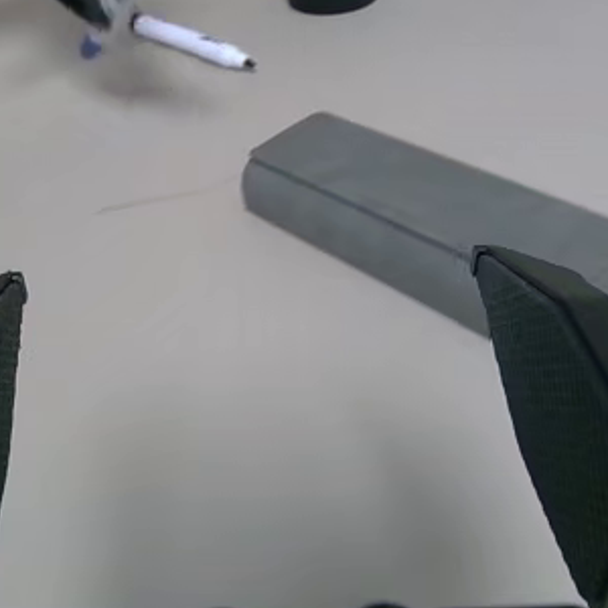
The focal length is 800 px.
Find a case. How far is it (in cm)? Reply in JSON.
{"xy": [450, 219], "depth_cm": 28.4}
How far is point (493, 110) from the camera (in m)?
0.392
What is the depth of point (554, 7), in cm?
47.3
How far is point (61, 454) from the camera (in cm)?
26.4
